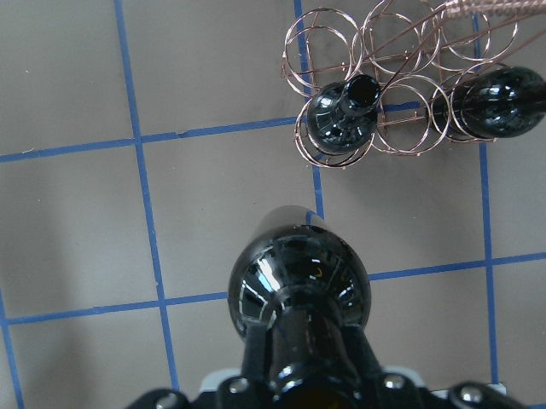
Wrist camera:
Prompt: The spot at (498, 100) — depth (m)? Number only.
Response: 0.383

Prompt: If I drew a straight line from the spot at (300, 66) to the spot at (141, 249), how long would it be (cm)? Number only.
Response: 34.4

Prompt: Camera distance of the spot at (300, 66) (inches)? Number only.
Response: 21.4

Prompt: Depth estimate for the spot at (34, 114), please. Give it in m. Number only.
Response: 0.548

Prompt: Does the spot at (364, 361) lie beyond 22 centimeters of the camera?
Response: no

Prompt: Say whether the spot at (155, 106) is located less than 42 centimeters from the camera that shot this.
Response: no

